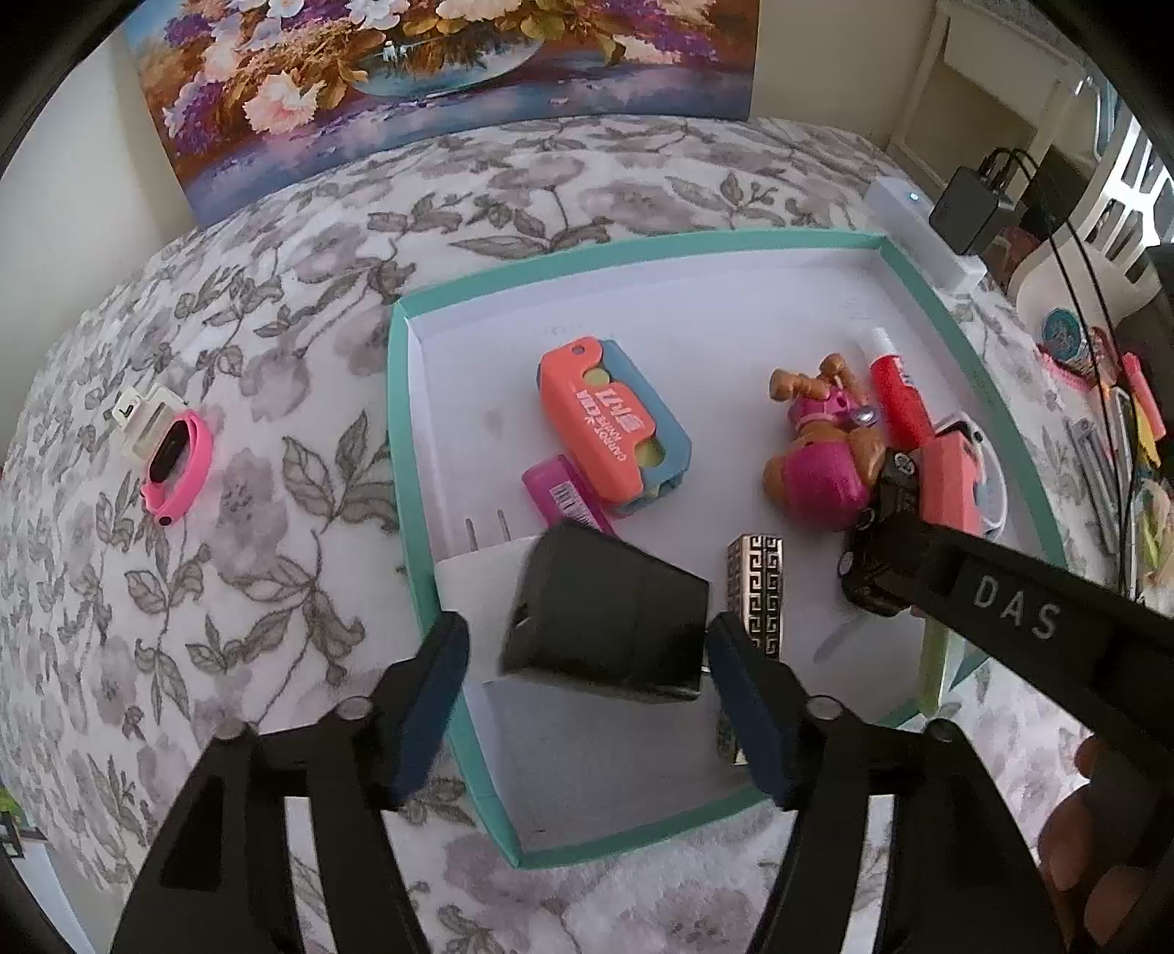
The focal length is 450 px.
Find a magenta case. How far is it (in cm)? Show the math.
Location: (560, 492)
Edges: (543, 518), (592, 489)
Size in the image = sqrt((592 - 543)^2 + (518 - 489)^2) = 57 px
Actual size: about 2.1 cm
Depth = focal length * actual size / size in the image = 450 * 2.1 / 57 = 16.6 cm
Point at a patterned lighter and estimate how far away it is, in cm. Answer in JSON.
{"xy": [756, 555], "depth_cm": 14.5}
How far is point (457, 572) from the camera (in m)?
0.140
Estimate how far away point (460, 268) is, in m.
0.223
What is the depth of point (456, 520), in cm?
17.5
